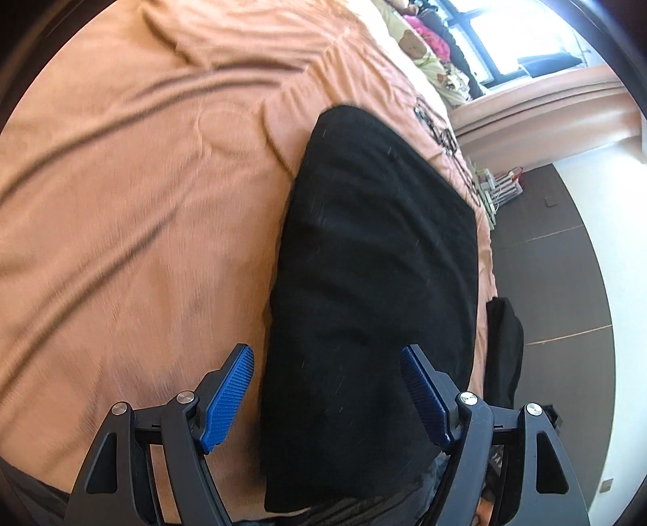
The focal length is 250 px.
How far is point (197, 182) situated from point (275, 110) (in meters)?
0.11

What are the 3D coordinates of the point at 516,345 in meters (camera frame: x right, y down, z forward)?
(0.527, 0.181, 0.524)

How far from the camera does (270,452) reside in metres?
0.10

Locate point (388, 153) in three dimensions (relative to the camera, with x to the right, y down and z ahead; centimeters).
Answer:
(5.3, -10.8, 18.8)

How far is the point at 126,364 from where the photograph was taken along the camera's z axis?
0.255ft

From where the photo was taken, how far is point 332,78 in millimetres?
269

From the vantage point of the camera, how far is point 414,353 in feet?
0.33

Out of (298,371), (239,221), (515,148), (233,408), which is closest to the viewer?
(233,408)

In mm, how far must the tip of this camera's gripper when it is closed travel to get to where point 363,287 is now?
38

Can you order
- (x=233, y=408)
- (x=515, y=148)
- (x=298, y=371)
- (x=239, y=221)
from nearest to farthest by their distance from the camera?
(x=233, y=408), (x=298, y=371), (x=239, y=221), (x=515, y=148)

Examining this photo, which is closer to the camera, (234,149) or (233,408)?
(233,408)

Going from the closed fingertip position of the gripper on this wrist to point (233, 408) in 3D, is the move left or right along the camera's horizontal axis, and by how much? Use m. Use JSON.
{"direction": "left", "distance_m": 0.035}

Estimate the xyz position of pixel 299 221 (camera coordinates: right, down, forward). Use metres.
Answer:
(-0.014, -0.032, 0.135)

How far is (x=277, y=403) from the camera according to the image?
10.9 cm

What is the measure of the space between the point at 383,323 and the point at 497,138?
1.84m

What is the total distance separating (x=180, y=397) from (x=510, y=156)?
204.1cm

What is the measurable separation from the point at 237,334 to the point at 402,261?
0.368 ft

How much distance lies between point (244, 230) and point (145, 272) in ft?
0.21

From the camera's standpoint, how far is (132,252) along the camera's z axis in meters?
0.09

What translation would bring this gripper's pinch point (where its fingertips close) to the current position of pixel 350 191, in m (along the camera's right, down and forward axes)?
(0.016, -0.091, 0.022)

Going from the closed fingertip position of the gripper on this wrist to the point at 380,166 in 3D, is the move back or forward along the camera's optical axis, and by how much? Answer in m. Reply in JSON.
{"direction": "forward", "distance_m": 0.044}

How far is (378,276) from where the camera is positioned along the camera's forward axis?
0.15 metres

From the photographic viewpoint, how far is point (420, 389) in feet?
0.28

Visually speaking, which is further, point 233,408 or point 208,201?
point 208,201

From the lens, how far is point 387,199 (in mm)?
168

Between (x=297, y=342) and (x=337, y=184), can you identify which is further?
(x=337, y=184)

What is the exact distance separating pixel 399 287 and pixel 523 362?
1577 mm
